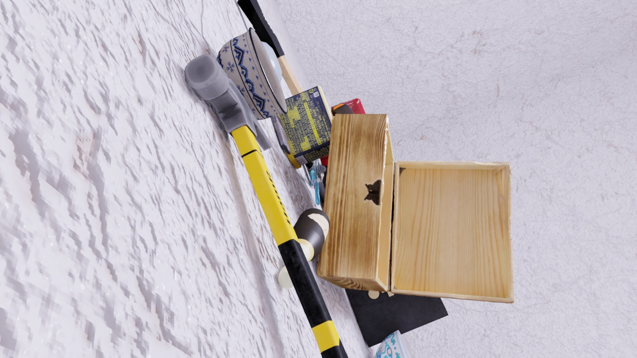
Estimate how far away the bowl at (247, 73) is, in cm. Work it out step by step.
Opposite edges: (232, 39), (281, 114)
Physical size: about 11.5 cm
Size in pixels = sqrt((281 - 232)^2 + (114 - 39)^2) = 90 px
Focal length: about 460 px
Distance = focal length * physical size / size in pixels = 460 * 11.5 / 90 = 58.8 cm
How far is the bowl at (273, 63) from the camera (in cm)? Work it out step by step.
Opposite edges: (264, 42), (282, 79)
Physical size: about 8.6 cm
Size in pixels = sqrt((282 - 264)^2 + (79 - 42)^2) = 41 px
Distance = focal length * physical size / size in pixels = 460 * 8.6 / 41 = 96.5 cm
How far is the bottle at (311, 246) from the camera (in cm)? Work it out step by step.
Opposite edges: (318, 209), (287, 288)
Physical size: about 10.5 cm
Size in pixels = sqrt((318 - 287)^2 + (288 - 209)^2) = 85 px
Distance = focal length * physical size / size in pixels = 460 * 10.5 / 85 = 56.8 cm
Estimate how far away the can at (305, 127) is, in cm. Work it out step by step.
Opposite edges: (305, 90), (305, 164)
Physical size: about 14.6 cm
Size in pixels = 164 - 90 = 74 px
Distance = focal length * physical size / size in pixels = 460 * 14.6 / 74 = 90.8 cm
